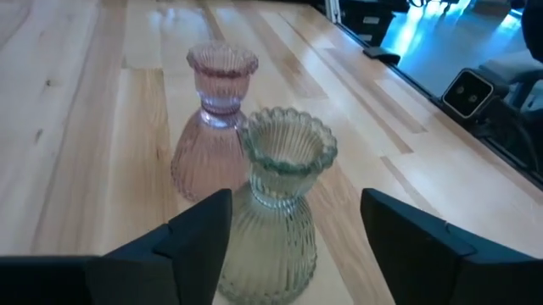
distance to the spot at pixel column 263, row 229 minus distance to the spot at pixel column 465, row 244	6.2 cm.
sensor-to-spot at pixel column 145, row 224 distance	17.4 cm.
viewer distance to the spot at pixel column 81, row 97	25.7 cm.
distance from the spot at pixel column 263, row 229 to the spot at pixel column 388, row 217	5.8 cm.
the spot at pixel column 25, row 159 range from camera	19.5 cm.
the spot at pixel column 70, row 252 depth value	15.4 cm.
